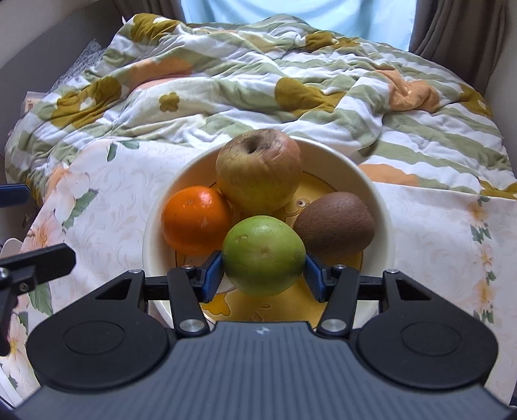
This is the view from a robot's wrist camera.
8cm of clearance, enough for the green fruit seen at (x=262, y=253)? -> Yes.
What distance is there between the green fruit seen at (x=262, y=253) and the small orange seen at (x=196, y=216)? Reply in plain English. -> 7.3cm
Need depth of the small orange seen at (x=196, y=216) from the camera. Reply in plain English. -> It's 16.9cm away.
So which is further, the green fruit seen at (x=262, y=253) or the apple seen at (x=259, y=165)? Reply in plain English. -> Looks like the apple.
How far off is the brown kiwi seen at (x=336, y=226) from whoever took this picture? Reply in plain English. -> Close to 16.4cm.
